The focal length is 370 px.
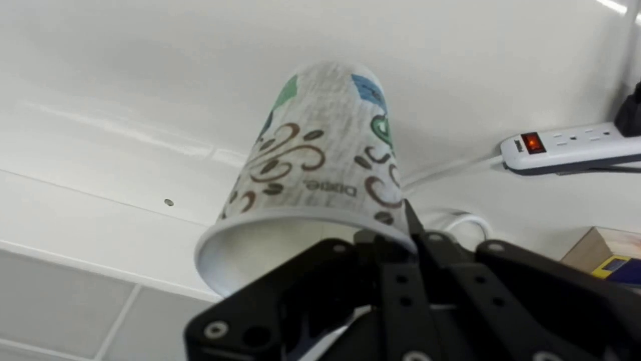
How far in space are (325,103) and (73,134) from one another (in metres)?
0.435

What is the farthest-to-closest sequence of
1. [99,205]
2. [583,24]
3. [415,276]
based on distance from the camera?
[99,205]
[583,24]
[415,276]

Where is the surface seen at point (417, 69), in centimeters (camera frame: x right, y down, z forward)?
(9.1, -10.8, 35.5)

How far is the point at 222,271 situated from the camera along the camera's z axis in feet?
0.507

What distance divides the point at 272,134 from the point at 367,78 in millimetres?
64

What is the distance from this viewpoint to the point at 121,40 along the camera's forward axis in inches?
14.46

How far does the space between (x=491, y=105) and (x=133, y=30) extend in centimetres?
36.1

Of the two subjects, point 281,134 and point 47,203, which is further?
point 47,203

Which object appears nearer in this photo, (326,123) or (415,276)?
(415,276)

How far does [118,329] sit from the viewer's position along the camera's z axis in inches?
17.72

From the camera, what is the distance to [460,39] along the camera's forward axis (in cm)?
33.1

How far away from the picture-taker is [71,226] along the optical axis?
1.651 feet

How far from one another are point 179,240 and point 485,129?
43.1 cm

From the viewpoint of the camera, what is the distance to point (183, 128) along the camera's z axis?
1.427 feet

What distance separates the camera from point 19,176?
1.721 ft

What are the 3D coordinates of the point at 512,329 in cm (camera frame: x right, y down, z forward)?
(4.0, 3.1, 7.7)

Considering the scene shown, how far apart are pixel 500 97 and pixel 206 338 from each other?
36.5cm

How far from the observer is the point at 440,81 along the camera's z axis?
0.360 meters

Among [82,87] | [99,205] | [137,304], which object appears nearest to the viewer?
[82,87]

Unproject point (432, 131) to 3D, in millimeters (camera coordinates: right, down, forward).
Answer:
(119, -55, 399)

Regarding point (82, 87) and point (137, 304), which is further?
point (137, 304)

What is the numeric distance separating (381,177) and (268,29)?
0.873 ft

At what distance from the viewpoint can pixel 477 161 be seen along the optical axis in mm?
418
